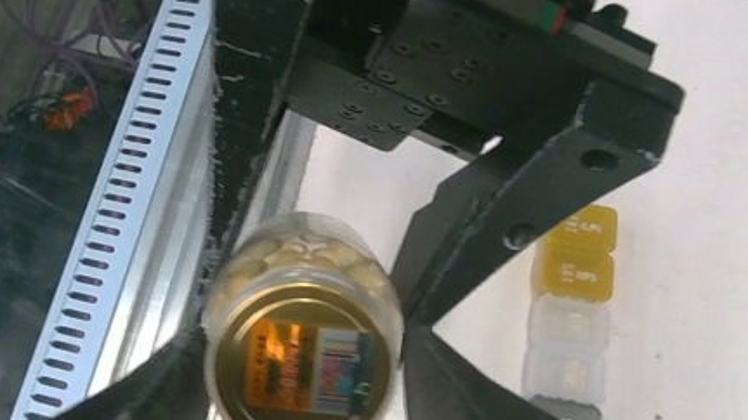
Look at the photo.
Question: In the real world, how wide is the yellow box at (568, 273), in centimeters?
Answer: Roughly 2.7 centimeters

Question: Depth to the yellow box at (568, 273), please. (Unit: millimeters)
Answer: Roughly 382 millimeters

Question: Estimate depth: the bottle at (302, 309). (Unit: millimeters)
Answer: Roughly 137 millimeters

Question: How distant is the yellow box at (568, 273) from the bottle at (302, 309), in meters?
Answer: Roughly 0.285 meters

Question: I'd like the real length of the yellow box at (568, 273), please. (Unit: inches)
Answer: Roughly 1.7 inches

